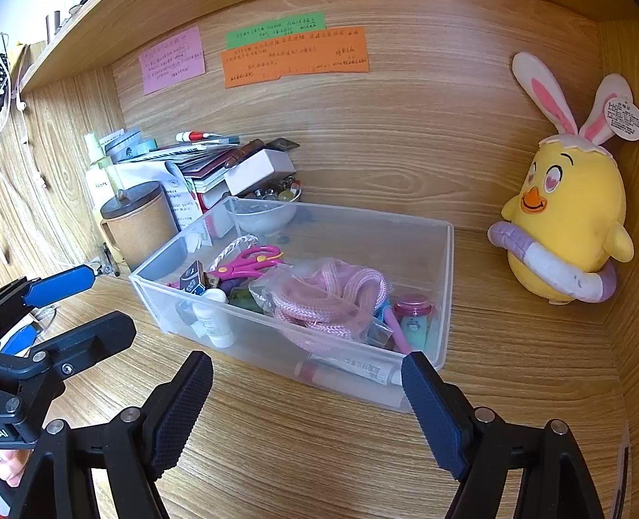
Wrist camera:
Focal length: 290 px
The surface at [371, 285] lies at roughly 237 millimetres from the camera.
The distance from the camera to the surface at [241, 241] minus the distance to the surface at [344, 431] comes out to 183 millimetres.
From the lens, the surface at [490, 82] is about 253 millimetres away.
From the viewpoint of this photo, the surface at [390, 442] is 165 millimetres away.
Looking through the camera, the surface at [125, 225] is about 287 millimetres away.
